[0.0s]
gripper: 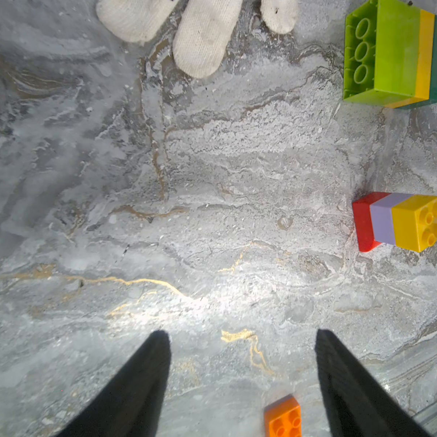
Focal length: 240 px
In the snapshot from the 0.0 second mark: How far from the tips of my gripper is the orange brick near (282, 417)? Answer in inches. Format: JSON {"estimate_in": 6.6}
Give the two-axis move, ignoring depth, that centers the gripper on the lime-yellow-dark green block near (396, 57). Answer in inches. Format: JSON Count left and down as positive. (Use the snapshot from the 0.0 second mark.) {"left_in": -4.7, "down_in": -3.9}
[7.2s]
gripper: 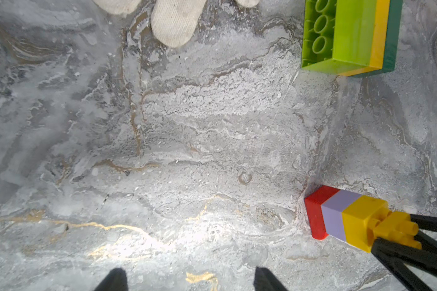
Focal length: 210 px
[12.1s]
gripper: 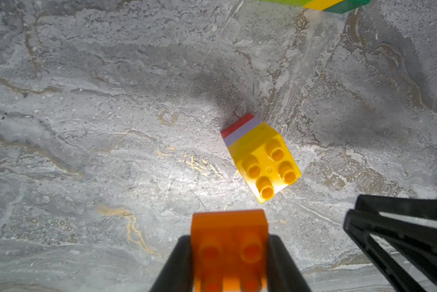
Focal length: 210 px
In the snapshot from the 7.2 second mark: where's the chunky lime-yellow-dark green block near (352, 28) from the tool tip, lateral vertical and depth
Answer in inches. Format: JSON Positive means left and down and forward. {"left_in": -5.4, "down_in": -4.0, "forward_in": 5.7}
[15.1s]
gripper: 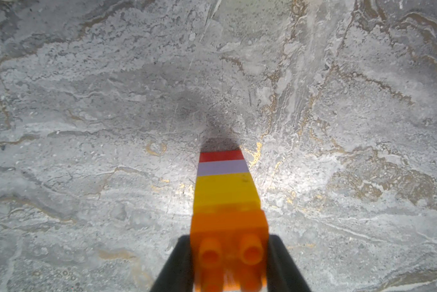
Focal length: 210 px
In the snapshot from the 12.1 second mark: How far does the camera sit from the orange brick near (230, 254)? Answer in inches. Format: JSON {"estimate_in": 3.4}
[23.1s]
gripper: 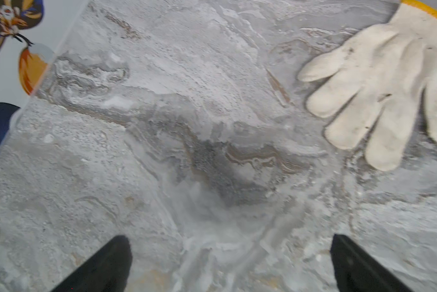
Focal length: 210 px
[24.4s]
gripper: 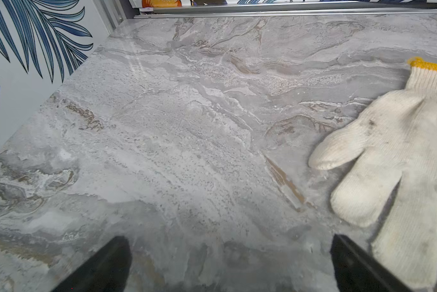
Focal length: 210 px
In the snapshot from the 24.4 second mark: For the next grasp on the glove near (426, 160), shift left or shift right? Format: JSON {"estimate": "right"}
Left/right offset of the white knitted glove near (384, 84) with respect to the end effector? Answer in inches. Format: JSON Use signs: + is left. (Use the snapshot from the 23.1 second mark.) {"left_in": -6.6}
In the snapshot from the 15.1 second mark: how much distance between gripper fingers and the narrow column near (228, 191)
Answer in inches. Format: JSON {"estimate_in": 0.9}
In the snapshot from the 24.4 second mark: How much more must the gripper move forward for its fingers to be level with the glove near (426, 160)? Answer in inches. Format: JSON {"estimate_in": 2.9}
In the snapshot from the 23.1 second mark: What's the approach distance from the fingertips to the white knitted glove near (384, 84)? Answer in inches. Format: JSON {"estimate_in": 6.5}
